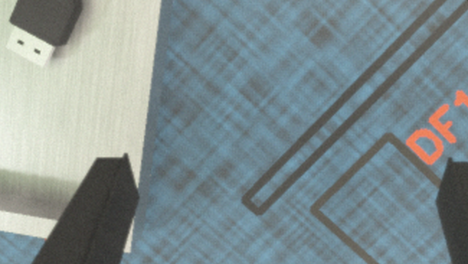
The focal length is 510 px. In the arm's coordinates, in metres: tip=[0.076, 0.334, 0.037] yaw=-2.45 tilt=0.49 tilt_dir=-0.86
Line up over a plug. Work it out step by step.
Plug: at (43, 16)
Where the gripper would land: (290, 114)
Error right in the image ≈ -0.083 m
Error up in the image ≈ 0.035 m
Image right, in the arm's axes = (cos(yaw), sin(yaw)) = (cos(-2.45), sin(-2.45)) = (-0.770, -0.638)
Image up, in the arm's axes = (-sin(yaw), cos(yaw)) = (0.638, -0.770)
Move = error right × image right + error up × image up = -0.083 × (-0.770, -0.638) + 0.035 × (0.638, -0.770) = (0.086, 0.026) m
New position = tip + move = (0.076, 0.334) + (0.086, 0.026) = (0.162, 0.360) m
Length of the move = √(0.086² + 0.026²) = 0.090 m
Lined up to begin with (within 0.02 m)? 0.090 ≥ 0.02, so no
